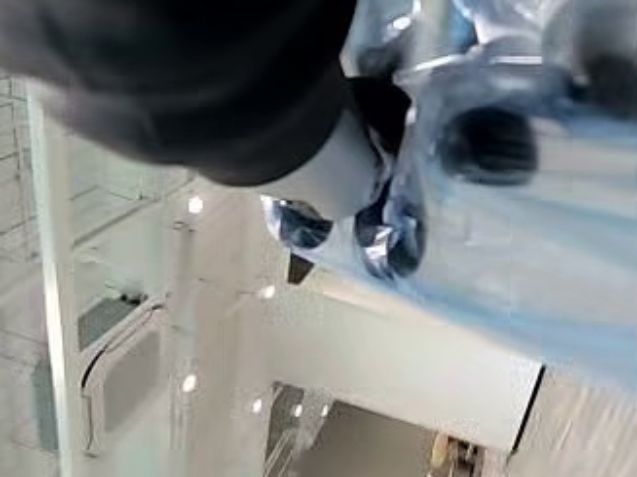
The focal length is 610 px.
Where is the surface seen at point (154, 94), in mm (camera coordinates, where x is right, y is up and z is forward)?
(-14, 13, 54)

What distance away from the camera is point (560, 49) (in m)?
0.109

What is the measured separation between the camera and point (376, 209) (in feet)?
0.448

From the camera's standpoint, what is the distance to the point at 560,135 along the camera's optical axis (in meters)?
0.120

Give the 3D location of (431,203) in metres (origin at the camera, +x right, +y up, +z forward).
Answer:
(0.026, 0.008, 0.137)

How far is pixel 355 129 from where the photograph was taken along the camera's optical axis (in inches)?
3.37

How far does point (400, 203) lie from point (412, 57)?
3.7 centimetres

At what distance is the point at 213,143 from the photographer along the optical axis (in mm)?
61

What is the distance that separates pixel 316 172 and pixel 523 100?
5.1 cm

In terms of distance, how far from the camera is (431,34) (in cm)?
10.8

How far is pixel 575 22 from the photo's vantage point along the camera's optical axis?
0.362ft

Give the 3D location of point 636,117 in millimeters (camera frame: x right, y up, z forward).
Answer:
(64, 24, 117)

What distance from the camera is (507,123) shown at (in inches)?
4.52

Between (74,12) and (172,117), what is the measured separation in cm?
1.2

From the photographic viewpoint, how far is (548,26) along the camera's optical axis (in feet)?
0.349
